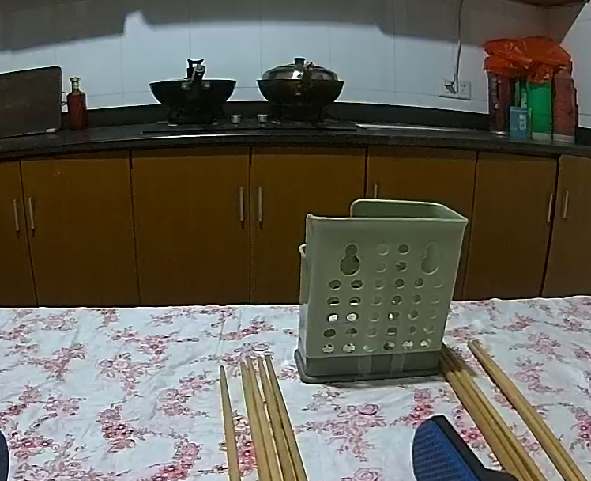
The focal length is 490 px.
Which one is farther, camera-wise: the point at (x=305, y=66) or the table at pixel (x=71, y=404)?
The point at (x=305, y=66)
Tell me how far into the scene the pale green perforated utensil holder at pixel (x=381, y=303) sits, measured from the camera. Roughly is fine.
39 centimetres
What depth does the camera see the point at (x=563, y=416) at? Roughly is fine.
35 centimetres
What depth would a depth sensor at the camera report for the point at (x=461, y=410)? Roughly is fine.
37 centimetres
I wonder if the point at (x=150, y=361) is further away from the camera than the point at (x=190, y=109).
No
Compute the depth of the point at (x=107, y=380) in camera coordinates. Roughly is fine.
38 centimetres
